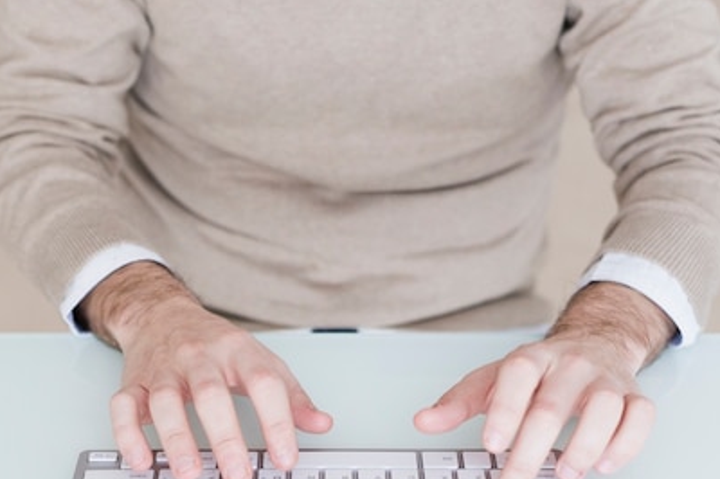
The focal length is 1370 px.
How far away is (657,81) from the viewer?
1.22 metres

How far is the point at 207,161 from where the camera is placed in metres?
1.35

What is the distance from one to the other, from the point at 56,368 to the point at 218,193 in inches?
17.1

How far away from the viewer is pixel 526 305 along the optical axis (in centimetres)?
145

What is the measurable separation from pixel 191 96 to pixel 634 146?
1.36 ft

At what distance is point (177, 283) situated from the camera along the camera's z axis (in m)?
1.04

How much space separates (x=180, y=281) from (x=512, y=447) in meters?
0.35

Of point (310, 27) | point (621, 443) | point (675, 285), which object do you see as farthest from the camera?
point (310, 27)

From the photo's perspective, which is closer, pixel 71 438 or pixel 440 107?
pixel 71 438

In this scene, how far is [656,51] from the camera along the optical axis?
1227 millimetres

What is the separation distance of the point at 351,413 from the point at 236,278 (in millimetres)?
501

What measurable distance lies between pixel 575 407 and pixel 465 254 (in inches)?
21.2

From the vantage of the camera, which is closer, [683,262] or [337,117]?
[683,262]

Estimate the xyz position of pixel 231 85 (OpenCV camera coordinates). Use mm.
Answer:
(-121, -145, 1283)

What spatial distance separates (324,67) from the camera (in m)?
1.27

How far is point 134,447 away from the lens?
0.81 meters

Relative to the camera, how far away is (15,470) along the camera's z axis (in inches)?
33.1

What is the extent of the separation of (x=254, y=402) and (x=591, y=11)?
22.8 inches

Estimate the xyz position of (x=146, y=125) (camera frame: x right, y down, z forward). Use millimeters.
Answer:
(-215, -115, 1371)

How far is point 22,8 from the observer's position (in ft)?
4.01

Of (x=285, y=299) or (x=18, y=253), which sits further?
(x=285, y=299)

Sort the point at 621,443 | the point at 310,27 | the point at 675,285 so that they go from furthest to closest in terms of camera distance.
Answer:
1. the point at 310,27
2. the point at 675,285
3. the point at 621,443

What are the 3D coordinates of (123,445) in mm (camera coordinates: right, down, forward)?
(-141, 123, 810)
